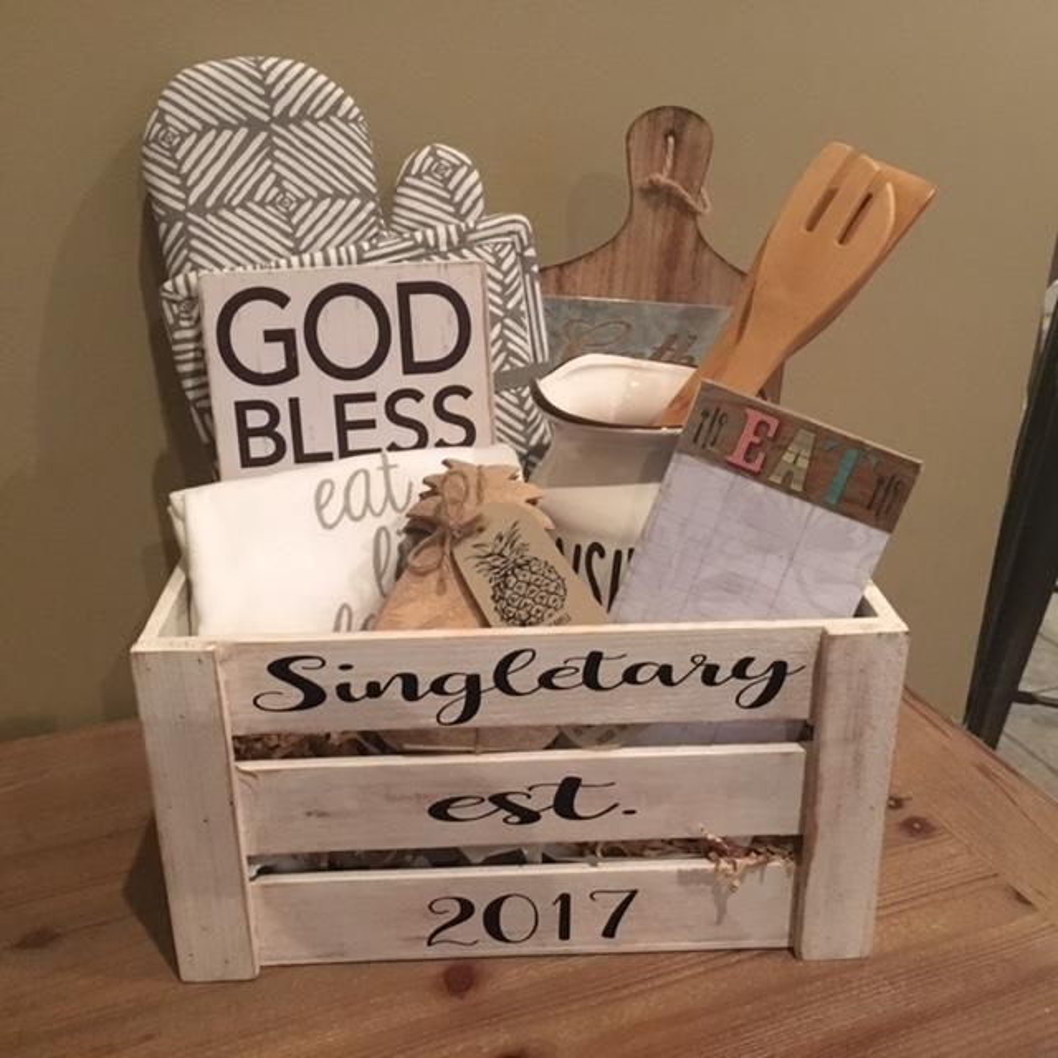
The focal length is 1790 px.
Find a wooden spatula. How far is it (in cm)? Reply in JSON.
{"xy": [804, 270], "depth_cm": 102.2}
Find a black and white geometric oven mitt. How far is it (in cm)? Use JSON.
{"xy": [323, 214], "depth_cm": 112.7}
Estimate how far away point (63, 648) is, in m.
1.26
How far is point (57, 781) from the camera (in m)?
1.18
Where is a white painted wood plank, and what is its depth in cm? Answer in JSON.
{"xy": [521, 676], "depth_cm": 93.6}
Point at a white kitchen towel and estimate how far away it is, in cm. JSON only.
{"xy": [305, 541], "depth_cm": 102.7}
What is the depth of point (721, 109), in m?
1.22
